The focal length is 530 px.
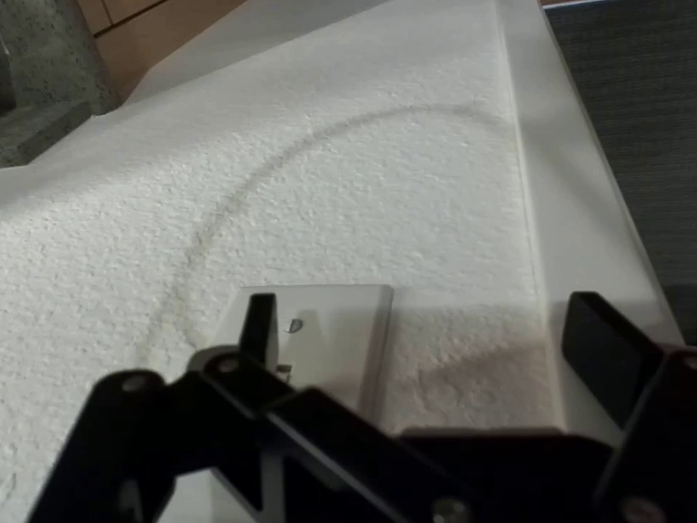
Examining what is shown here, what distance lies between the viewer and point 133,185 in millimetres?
355

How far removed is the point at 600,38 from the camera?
46.87 inches

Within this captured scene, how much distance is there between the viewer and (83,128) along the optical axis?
0.48m

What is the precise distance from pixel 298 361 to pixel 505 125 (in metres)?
0.22

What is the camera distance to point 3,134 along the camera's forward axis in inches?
17.86

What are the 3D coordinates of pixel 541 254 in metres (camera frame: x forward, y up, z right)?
(0.211, 0.003, 0.075)

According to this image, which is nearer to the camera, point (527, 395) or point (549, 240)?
point (527, 395)

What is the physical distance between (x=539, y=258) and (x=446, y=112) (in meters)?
0.18

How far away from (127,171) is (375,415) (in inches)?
11.46

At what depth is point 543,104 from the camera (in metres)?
0.32

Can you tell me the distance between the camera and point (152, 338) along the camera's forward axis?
0.22 m

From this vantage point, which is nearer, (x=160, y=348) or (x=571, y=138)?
(x=160, y=348)

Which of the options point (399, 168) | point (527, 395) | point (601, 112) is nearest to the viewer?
point (527, 395)

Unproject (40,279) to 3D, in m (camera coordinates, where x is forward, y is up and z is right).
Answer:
(0.276, -0.009, -0.164)

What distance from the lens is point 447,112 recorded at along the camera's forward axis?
14.26 inches

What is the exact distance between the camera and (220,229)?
285 millimetres

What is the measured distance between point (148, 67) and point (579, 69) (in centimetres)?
99.7

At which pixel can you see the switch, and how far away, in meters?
(338,319), 0.205 meters
